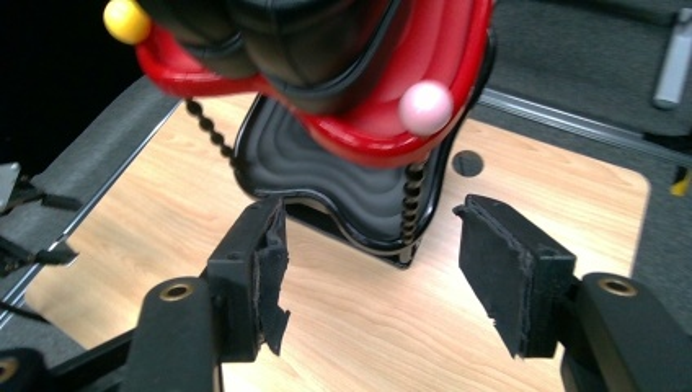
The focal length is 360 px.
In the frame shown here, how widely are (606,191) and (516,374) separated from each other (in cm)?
28.9

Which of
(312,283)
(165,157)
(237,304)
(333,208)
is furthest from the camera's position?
(165,157)

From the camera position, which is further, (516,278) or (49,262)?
(49,262)

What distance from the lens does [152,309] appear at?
0.06 m

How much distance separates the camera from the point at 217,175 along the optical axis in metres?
0.61

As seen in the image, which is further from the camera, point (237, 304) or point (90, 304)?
point (90, 304)

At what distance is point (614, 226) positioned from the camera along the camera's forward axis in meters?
0.48

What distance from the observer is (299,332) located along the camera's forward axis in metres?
0.49

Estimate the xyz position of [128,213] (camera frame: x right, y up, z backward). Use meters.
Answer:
(-0.374, -0.028, -0.608)

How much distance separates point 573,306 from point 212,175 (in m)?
0.62

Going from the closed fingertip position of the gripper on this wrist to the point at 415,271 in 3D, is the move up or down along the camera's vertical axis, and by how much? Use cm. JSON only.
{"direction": "down", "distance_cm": 9.7}

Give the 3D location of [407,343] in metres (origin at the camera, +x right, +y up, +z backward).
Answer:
(0.082, -0.192, -0.463)

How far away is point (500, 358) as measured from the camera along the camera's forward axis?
44.1 cm

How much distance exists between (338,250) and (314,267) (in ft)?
0.14

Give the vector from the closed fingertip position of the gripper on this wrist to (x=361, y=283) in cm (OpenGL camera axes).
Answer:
(1.5, -11.4, -39.1)

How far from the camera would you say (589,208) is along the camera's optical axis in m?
0.50

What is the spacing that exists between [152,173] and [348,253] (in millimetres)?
390

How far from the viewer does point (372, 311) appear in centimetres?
48.6

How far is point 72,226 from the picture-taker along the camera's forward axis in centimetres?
61.1

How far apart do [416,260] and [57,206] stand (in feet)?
1.64

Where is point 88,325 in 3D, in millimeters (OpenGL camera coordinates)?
(-389, -196, -535)

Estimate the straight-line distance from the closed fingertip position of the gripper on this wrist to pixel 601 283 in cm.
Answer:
6.1

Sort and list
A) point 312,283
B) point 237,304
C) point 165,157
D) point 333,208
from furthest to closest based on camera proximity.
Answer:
1. point 165,157
2. point 312,283
3. point 333,208
4. point 237,304

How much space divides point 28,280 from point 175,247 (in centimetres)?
26.0

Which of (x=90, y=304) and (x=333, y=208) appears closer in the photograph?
(x=333, y=208)

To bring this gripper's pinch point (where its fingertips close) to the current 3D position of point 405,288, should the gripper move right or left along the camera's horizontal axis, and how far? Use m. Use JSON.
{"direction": "right", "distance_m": 0.076}

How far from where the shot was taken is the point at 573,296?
0.07 metres
